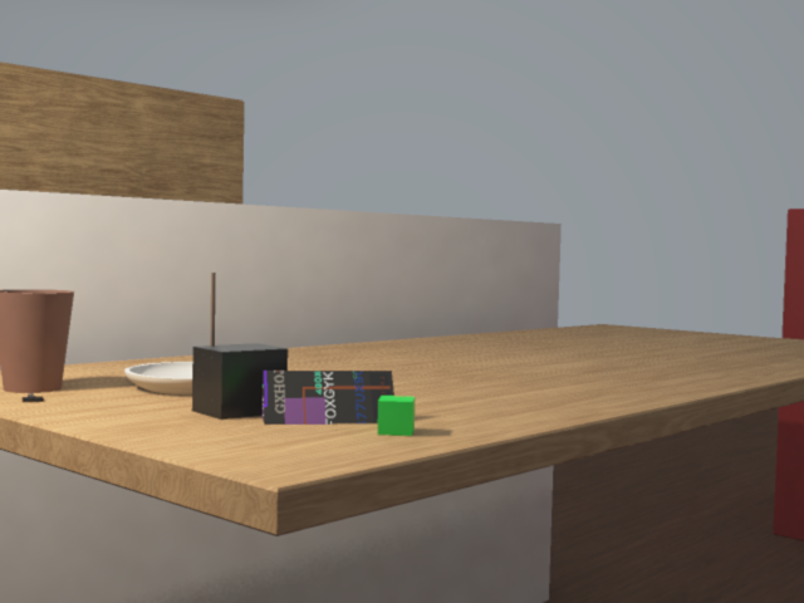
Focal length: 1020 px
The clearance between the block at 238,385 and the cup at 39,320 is 17cm.
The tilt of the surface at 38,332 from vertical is 7°.
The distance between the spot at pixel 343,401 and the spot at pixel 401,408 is 8cm.
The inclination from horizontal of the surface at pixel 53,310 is 83°.
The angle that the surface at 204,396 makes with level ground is 90°.
